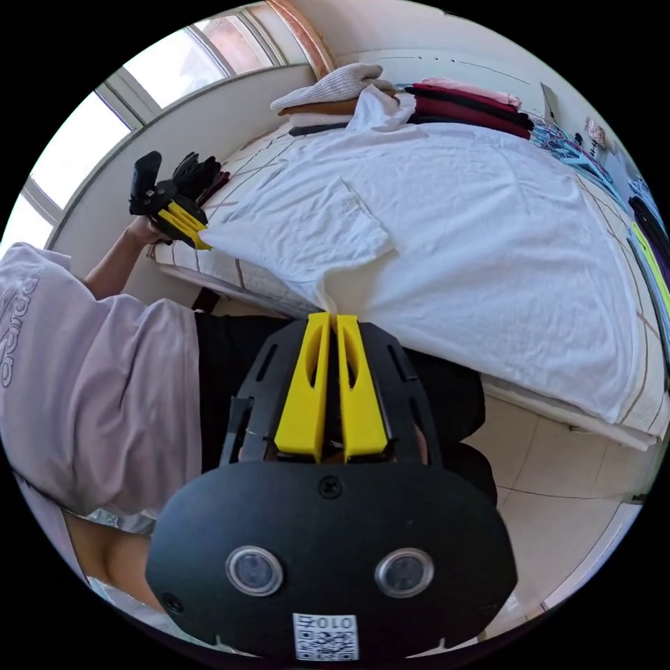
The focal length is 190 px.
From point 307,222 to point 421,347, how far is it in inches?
9.22

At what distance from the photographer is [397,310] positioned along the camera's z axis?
21.9 cm

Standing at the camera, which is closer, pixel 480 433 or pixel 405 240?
pixel 405 240

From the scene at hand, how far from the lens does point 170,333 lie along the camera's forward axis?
24.3cm

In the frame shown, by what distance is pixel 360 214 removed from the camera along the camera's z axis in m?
0.23

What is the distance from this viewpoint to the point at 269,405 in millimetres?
70

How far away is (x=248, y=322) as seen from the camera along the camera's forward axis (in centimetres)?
29.5

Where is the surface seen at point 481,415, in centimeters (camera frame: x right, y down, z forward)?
(17.6, 8.9, 18.7)

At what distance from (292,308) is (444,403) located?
284mm

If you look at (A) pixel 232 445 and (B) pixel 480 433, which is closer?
(A) pixel 232 445

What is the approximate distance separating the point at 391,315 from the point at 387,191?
190 millimetres

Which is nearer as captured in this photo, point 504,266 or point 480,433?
point 504,266

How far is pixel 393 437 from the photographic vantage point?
0.06 m

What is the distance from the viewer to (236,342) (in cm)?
27.5

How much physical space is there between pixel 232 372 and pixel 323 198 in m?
0.30

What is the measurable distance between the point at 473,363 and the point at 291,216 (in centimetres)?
33.3

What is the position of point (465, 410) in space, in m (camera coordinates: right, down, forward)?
(0.149, 0.079, 0.188)

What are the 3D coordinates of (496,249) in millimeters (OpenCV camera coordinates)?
(185, -105, 164)

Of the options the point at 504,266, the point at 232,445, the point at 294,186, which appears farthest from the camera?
the point at 294,186

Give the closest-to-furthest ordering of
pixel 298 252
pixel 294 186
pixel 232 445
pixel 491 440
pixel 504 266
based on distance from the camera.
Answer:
1. pixel 232 445
2. pixel 504 266
3. pixel 298 252
4. pixel 294 186
5. pixel 491 440

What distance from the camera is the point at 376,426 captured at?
65mm

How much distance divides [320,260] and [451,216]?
0.593 feet

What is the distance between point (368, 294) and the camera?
22.7 cm
